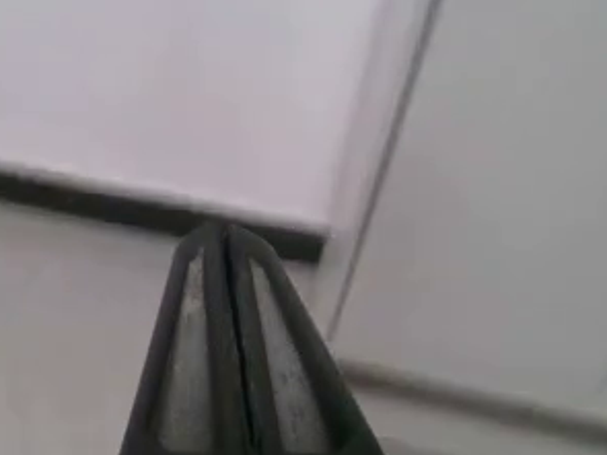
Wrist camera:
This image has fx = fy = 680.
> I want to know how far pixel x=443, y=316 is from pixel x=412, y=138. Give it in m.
0.20 metres.
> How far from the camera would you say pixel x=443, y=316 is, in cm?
67 centimetres.
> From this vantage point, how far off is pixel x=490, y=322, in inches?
26 inches.
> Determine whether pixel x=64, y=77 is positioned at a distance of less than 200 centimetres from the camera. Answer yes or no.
Yes.
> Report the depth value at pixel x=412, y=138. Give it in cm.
55 centimetres.
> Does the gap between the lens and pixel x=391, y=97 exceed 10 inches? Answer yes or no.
Yes.
